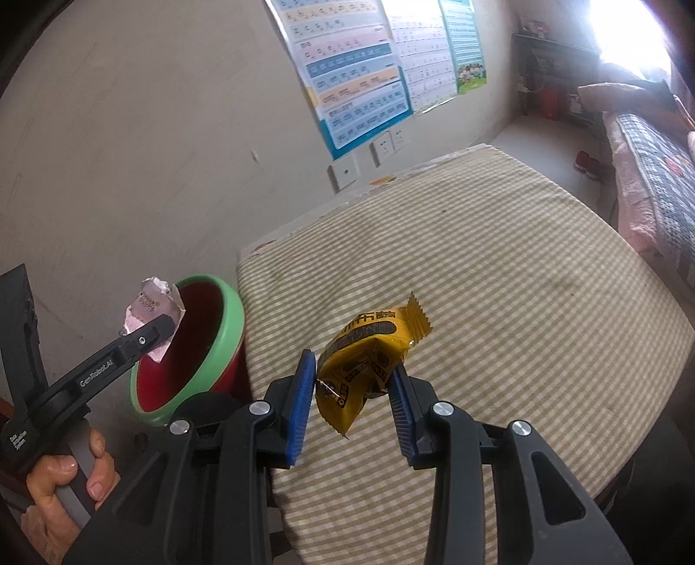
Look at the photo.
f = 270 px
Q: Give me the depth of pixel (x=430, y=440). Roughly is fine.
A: approximately 7 cm
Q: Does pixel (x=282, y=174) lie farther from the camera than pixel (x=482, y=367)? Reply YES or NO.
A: YES
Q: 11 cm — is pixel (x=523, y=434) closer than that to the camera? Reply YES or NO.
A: YES
